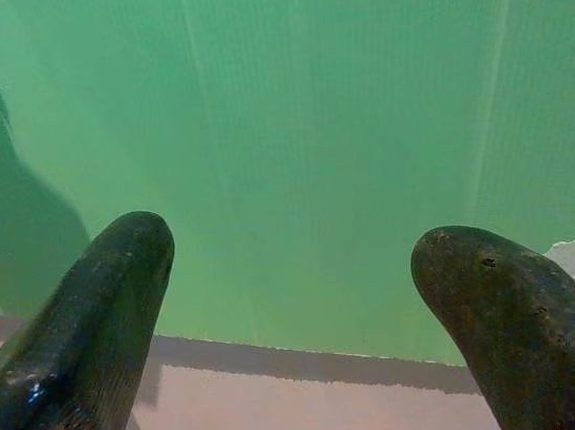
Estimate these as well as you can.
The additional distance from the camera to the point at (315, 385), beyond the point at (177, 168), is 105 mm.
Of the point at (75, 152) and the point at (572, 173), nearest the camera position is the point at (572, 173).
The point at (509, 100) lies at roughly 186 mm from the camera.
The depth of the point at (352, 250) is 244 mm.
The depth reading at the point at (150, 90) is 213 mm.
